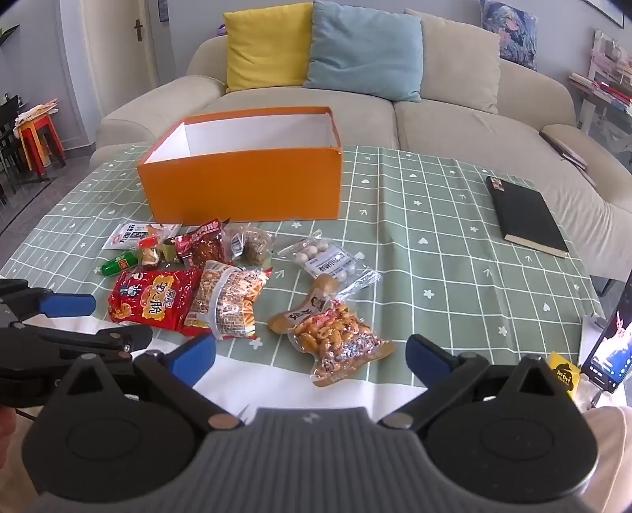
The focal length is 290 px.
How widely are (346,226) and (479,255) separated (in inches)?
7.93

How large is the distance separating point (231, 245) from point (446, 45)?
3.707 ft

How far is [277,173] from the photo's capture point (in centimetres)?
36.9

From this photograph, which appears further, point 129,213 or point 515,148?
point 515,148

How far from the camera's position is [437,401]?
0.063 metres

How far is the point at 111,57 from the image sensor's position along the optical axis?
1.598 m

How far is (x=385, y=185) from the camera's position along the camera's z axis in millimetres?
496

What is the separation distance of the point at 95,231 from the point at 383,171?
0.550 metres

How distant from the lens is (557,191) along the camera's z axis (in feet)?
1.884

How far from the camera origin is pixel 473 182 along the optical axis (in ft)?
1.723

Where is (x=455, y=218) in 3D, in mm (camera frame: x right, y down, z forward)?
(233, -78, 439)

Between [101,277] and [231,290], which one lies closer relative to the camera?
[231,290]

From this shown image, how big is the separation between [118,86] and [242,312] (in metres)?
2.771

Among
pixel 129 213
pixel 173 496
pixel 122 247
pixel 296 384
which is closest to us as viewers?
pixel 173 496

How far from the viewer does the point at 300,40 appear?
0.909 metres

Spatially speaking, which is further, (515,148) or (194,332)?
(515,148)

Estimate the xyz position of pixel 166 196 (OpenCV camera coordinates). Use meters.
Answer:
(-0.212, -0.100, 0.384)

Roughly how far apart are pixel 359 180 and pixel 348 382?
0.364 m

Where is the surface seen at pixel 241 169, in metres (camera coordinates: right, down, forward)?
(-0.091, -0.124, 0.361)

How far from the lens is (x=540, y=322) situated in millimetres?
295

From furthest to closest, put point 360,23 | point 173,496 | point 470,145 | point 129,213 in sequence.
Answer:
point 360,23, point 470,145, point 129,213, point 173,496

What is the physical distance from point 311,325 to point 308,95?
89.2 cm

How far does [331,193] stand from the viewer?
396 millimetres
